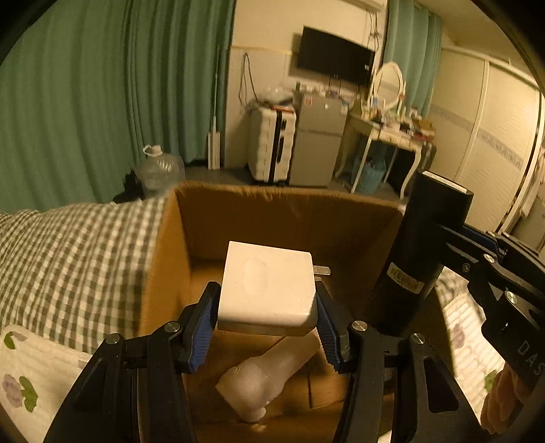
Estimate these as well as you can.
Which is nearer in depth, the charger at (267, 286) or the box at (273, 218)? Reply in plain English. Answer: Between the charger at (267, 286) and the box at (273, 218), the one that comes first in depth is the charger.
Which is nearer in depth, the spot at pixel (242, 142) or the spot at pixel (195, 209)? Reply in plain English. Answer: Between the spot at pixel (242, 142) and the spot at pixel (195, 209), the one that comes first in depth is the spot at pixel (195, 209).
Which is nearer in depth, the spot at pixel (338, 376) or the spot at pixel (339, 242)? Reply in plain English. Answer: Between the spot at pixel (338, 376) and the spot at pixel (339, 242), the one that comes first in depth is the spot at pixel (338, 376).
Which is nearer in depth, the spot at pixel (254, 229) or the spot at pixel (356, 276)? Reply in plain English. Answer: Between the spot at pixel (254, 229) and the spot at pixel (356, 276), the one that comes first in depth is the spot at pixel (254, 229).
